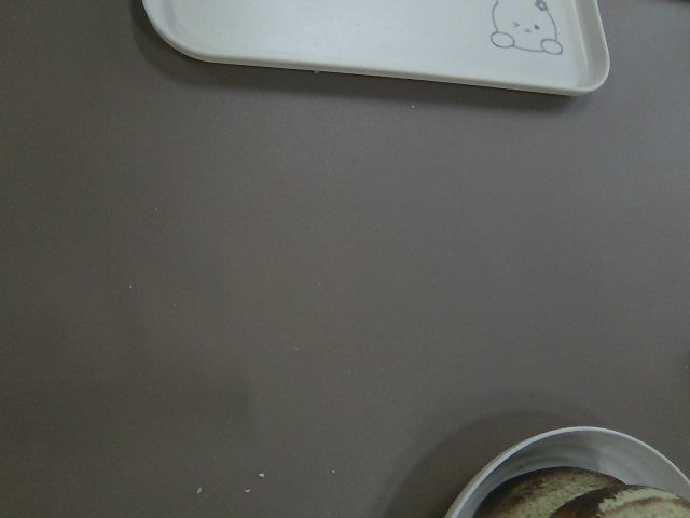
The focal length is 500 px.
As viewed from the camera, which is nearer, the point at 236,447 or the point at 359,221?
the point at 236,447

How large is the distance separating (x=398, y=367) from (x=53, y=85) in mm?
224

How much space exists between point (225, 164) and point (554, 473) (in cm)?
23.9

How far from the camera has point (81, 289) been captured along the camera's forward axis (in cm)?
22.8

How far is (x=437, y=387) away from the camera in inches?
10.75

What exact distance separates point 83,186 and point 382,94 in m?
0.173

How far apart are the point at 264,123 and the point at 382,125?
7.0cm

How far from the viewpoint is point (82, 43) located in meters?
0.253

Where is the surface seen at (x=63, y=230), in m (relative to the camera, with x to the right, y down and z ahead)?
(-0.130, -0.015, 0.231)

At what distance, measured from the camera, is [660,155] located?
0.369 meters

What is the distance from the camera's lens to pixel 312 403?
0.250 metres

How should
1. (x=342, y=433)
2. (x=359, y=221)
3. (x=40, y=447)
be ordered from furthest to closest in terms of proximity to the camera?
(x=359, y=221)
(x=342, y=433)
(x=40, y=447)

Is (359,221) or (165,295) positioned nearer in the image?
(165,295)

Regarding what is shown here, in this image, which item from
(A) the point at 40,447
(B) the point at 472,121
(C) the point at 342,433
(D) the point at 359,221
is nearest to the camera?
(A) the point at 40,447

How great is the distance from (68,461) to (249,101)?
194 mm

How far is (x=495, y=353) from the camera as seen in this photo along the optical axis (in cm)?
28.9

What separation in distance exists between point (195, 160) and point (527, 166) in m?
0.207

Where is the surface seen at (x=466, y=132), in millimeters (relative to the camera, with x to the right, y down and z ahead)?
(76, -82, 317)

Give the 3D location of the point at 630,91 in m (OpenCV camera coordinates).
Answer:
(0.212, -0.127, 0.373)

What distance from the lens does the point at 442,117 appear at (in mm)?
313

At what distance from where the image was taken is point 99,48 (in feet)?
0.836

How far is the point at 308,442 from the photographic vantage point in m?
0.246

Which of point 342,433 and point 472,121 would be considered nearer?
point 342,433
